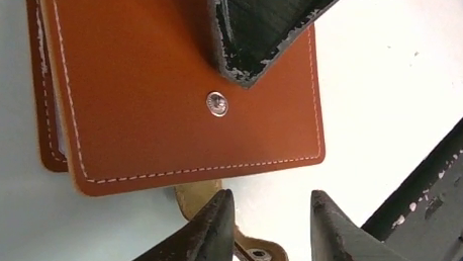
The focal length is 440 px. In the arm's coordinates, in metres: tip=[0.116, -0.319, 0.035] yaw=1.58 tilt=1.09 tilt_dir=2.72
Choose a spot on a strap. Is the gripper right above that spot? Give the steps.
Strap: at (258, 255)
Where the gripper would land: (227, 196)
Error right in the picture ~ -0.004 m
Error up in the picture ~ -0.019 m
Picture right, in the arm's axes = (cos(yaw), sin(yaw)) = (cos(1.58), sin(1.58)) = (-0.009, 1.000)
Picture up, in the arm's axes = (-sin(yaw), cos(yaw)) = (-1.000, -0.009)
Move = error right * picture right + error up * picture up = -0.004 * (-0.009, 1.000) + (-0.019) * (-1.000, -0.009) = (0.019, -0.004) m
Target = tip + move = (0.116, -0.319) + (0.019, -0.004) = (0.135, -0.323) m
Length of the move = sqrt(0.019**2 + (-0.004)**2) = 0.019 m
Lined up (within 0.02 m)? 0.019 < 0.02, so yes
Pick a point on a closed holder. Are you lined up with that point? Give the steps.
Closed holder: at (149, 56)
Where the gripper would land: (227, 196)
Error right in the picture ~ -0.042 m
Error up in the picture ~ 0.045 m
Picture right, in the arm's axes = (cos(yaw), sin(yaw)) = (cos(1.58), sin(1.58)) = (-0.009, 1.000)
Picture up, in the arm's axes = (-sin(yaw), cos(yaw)) = (-1.000, -0.009)
Move = error right * picture right + error up * picture up = -0.042 * (-0.009, 1.000) + 0.045 * (-1.000, -0.009) = (-0.045, -0.042) m
Target = tip + move = (0.116, -0.319) + (-0.045, -0.042) = (0.071, -0.361) m
Length of the move = sqrt((-0.045)**2 + (-0.042)**2) = 0.062 m
Lined up (within 0.02 m)? 0.062 >= 0.02, so no
